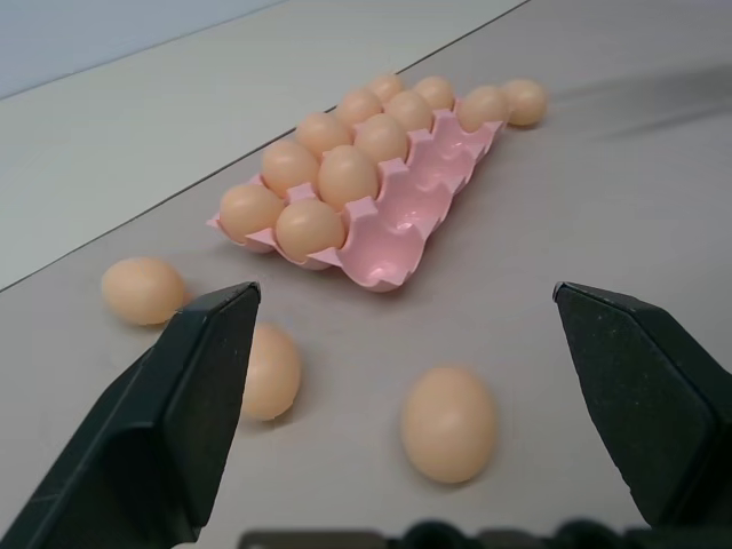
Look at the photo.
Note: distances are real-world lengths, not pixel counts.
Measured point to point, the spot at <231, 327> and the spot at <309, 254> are 7 inches apart.
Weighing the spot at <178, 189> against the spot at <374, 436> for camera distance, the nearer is the spot at <374, 436>.
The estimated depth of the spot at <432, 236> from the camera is 12 inches.
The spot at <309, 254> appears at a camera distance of 10 inches.
